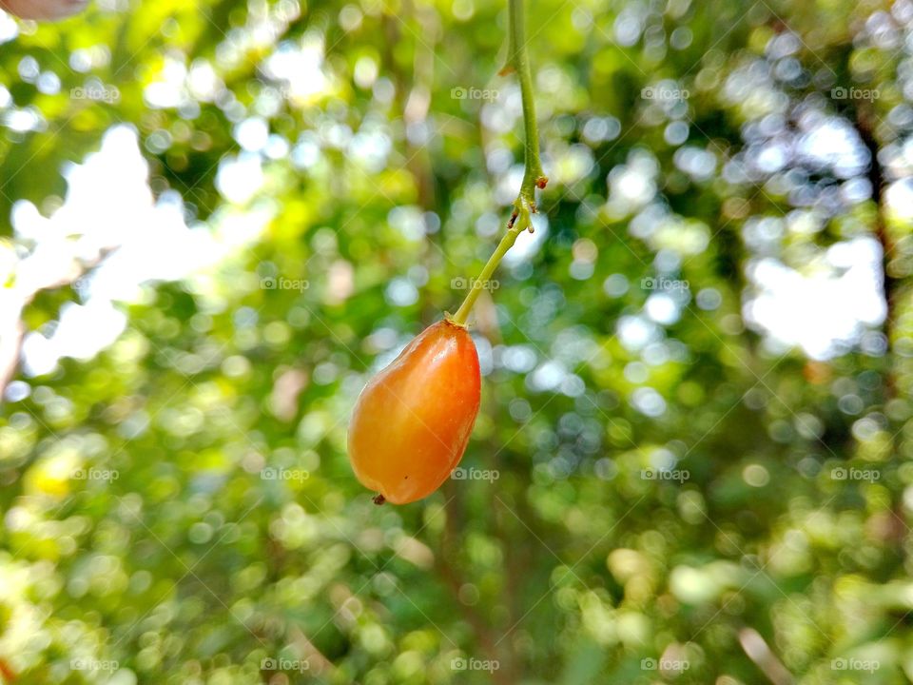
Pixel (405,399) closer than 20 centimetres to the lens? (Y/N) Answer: Y
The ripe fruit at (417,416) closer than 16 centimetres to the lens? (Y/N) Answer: Y
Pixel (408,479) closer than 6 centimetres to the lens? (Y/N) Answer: N
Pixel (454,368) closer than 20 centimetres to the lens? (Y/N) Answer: Y
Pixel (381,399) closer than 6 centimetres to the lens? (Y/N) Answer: N
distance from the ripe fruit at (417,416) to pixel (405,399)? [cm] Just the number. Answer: 0.2
